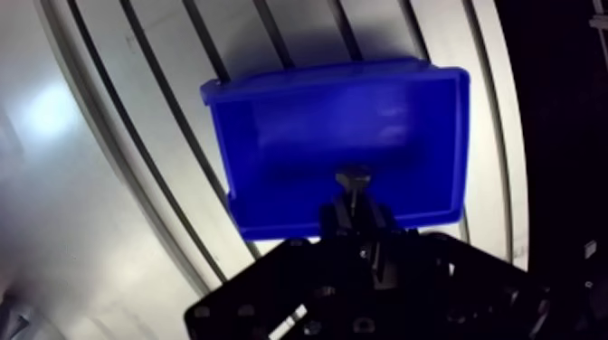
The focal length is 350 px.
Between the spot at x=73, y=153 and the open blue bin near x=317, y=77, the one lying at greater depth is the spot at x=73, y=153.
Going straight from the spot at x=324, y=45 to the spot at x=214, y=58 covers 8.5 cm.
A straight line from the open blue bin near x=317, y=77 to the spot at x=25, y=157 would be 31.8 cm long.
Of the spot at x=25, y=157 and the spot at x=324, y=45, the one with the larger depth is the spot at x=25, y=157.
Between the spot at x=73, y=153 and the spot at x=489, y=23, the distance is 38.4 cm.
